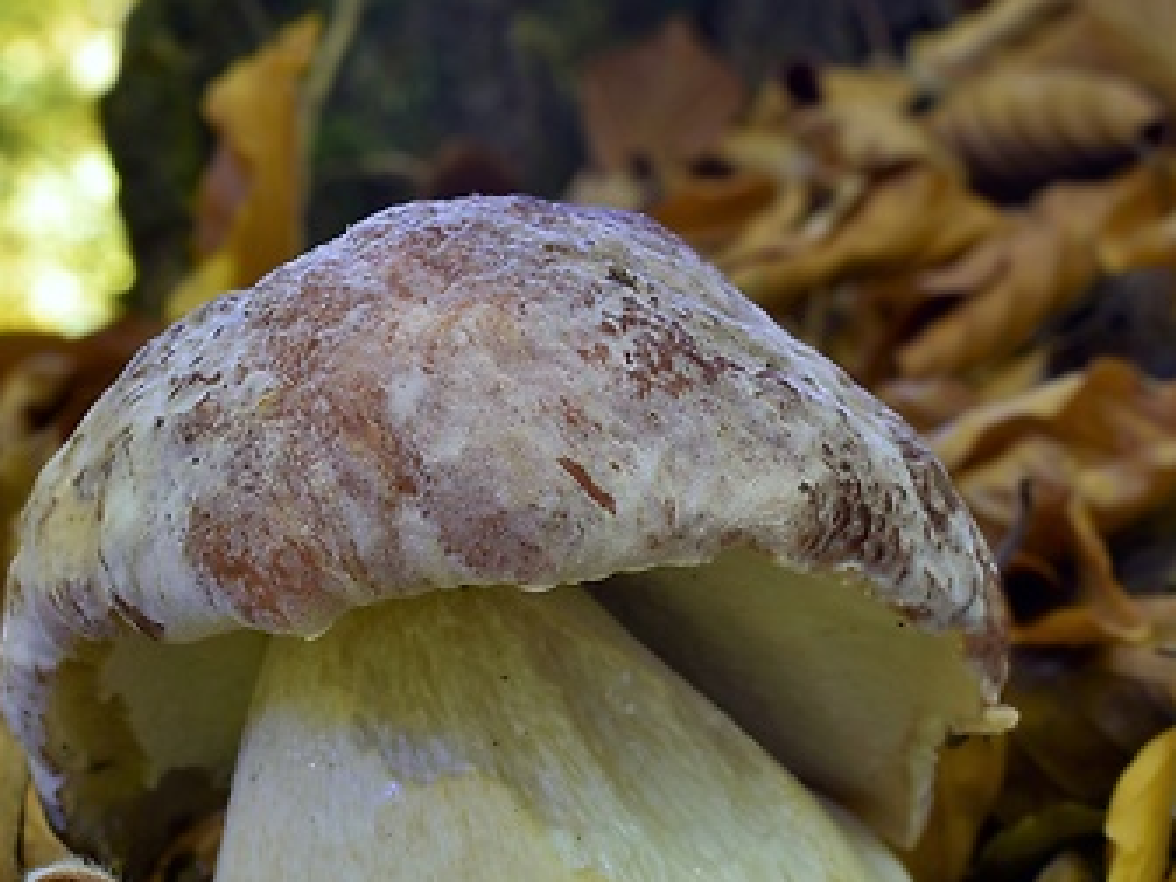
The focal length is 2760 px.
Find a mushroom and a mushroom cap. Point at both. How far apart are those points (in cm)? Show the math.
Mushroom: pixel (516, 687), depth ~ 32.7 cm
Mushroom cap: pixel (495, 484), depth ~ 27.8 cm
Gap in the image plane ~ 2.2 cm
Depth gap = 32.7 - 27.8 = 4.9 cm
Distance = sqrt(gap in the image plane**2 + depth gap**2) = sqrt(2.2**2 + 4.9**2) = 5.4 cm
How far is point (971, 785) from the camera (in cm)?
39.2
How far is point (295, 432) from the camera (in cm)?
28.7
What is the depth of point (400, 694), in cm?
32.7
